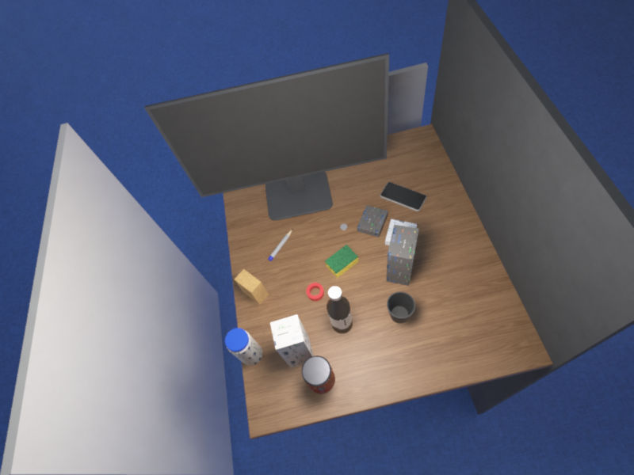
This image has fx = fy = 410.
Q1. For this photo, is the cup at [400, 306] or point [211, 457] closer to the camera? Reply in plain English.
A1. The nearer one is the cup at [400, 306].

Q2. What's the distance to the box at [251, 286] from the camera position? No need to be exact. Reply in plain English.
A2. Depth: 4 feet.

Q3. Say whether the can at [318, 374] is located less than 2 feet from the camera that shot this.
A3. nope

